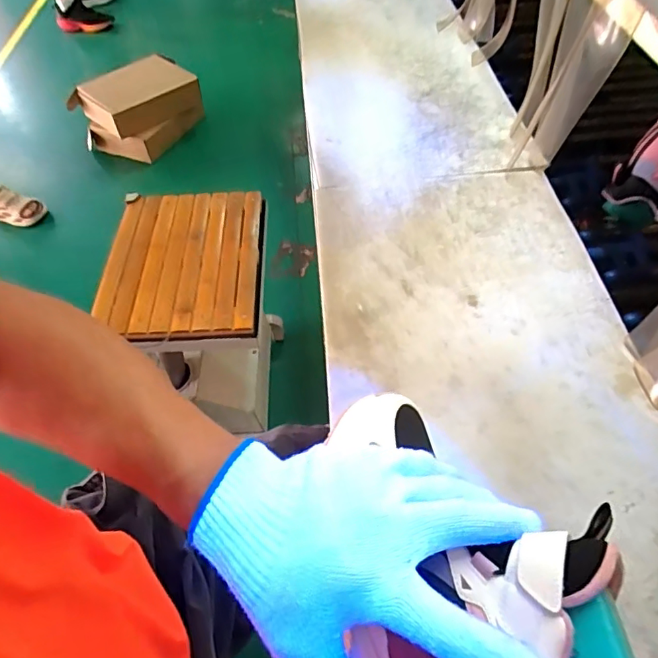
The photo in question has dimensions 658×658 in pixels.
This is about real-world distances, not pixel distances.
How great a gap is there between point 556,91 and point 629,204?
0.17m

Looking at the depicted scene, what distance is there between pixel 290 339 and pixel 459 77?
0.81m

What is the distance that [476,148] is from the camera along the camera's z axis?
28.00 inches

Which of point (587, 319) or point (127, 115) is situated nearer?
point (587, 319)

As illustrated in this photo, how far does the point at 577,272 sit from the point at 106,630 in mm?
546

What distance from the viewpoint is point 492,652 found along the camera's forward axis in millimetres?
247

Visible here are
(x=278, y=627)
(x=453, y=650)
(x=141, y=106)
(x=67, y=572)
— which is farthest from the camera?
(x=141, y=106)

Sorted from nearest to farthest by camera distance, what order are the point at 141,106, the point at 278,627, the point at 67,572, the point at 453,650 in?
1. the point at 453,650
2. the point at 278,627
3. the point at 67,572
4. the point at 141,106

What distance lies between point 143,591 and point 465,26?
998 mm

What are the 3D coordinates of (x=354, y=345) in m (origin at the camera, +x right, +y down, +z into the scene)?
(0.026, 0.016, 0.519)

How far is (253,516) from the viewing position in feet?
0.95

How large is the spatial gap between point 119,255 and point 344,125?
0.49 meters

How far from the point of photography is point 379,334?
1.725ft

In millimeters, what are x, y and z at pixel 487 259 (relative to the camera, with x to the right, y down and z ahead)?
(179, -79, 586)

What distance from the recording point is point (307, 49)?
1.02 m

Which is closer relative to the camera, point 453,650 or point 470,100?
point 453,650

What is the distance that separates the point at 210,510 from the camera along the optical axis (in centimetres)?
29.4

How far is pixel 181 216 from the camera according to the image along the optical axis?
1040 millimetres

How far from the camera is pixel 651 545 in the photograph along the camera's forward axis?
38.6cm

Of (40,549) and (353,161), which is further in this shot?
(353,161)

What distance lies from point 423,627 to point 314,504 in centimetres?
8.1

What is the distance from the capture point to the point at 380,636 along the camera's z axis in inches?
11.19

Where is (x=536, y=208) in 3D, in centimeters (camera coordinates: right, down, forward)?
(25.4, -14.7, 63.5)
